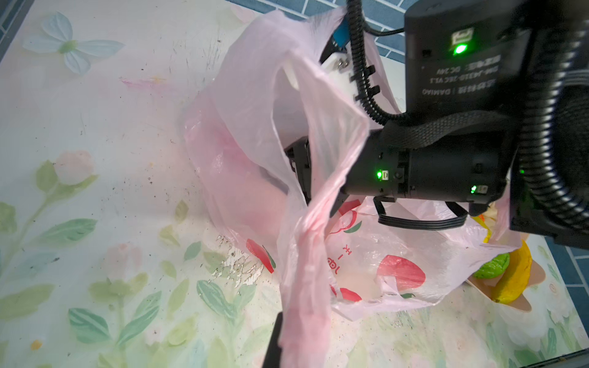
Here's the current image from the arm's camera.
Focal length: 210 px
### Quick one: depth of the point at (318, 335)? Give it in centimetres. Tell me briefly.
Relative to the camera, the point at (318, 335) sits at a depth of 7.6 cm.

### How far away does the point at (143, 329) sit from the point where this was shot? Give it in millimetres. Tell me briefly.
Looking through the camera, the point at (143, 329) is about 238 mm away.

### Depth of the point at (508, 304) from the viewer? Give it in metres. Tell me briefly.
Relative to the camera, the point at (508, 304) sits at a depth of 0.348 m.

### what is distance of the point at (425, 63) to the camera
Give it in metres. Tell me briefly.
The z-distance from the camera to the point at (425, 63) is 0.107 m.

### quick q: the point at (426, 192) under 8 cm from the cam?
No

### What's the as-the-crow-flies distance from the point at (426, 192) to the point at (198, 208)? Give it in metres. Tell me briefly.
The estimated distance from the point at (198, 208) to the point at (426, 192) is 0.275 m.

